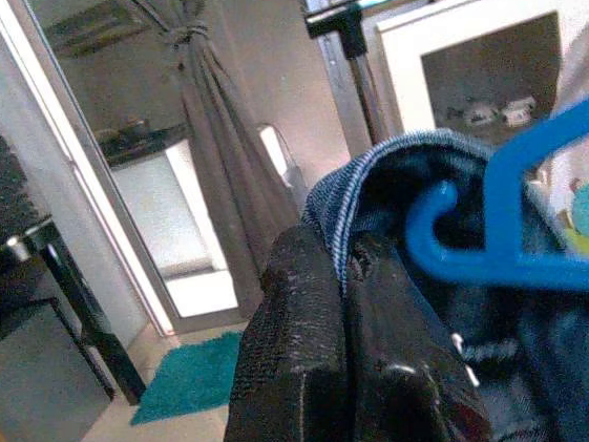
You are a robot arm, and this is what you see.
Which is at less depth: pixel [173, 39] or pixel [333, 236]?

Pixel [333, 236]

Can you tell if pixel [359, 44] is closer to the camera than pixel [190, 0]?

Yes

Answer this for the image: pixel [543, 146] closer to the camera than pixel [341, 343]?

No

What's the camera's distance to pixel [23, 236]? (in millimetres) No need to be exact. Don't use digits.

One thousand one hundred seventy-six millimetres

